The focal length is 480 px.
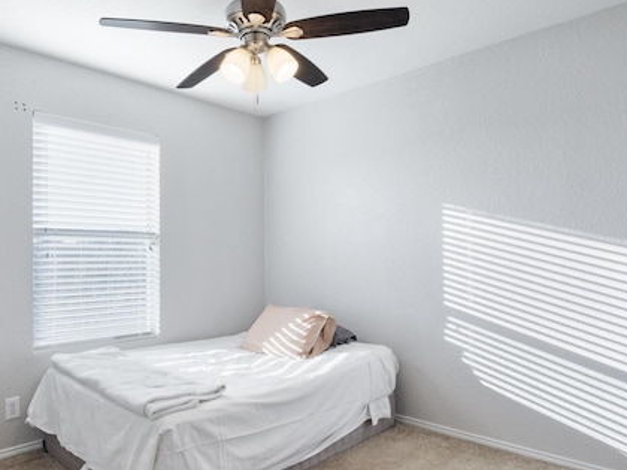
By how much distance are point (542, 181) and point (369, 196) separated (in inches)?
46.2

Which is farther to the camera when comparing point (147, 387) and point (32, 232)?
point (32, 232)

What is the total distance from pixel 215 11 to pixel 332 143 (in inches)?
63.4

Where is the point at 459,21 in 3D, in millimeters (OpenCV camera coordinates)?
(794, -1184, 2799)

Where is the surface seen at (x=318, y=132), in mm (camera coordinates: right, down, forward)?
(28, -850, 4004)

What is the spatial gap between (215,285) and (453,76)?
2341mm

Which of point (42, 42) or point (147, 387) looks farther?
point (42, 42)

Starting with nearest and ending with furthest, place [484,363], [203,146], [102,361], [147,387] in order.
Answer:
[147,387], [102,361], [484,363], [203,146]

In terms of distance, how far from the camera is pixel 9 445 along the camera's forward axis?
2610 mm

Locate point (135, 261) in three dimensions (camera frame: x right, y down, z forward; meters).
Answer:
(-1.31, 0.20, 3.35)

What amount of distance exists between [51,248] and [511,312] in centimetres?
288

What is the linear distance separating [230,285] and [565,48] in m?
2.82

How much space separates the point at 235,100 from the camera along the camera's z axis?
3.90 m

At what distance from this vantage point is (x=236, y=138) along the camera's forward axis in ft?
13.6

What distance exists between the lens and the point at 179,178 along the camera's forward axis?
3.66 meters

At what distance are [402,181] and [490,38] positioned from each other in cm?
102

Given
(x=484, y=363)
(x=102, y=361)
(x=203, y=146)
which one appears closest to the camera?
(x=102, y=361)

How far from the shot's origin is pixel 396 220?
11.6ft

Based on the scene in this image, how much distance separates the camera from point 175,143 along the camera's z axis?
3.65 meters

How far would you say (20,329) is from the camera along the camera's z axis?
8.87ft

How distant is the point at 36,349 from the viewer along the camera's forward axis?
2783 millimetres

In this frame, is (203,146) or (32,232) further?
(203,146)

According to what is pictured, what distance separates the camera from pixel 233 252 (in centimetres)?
406
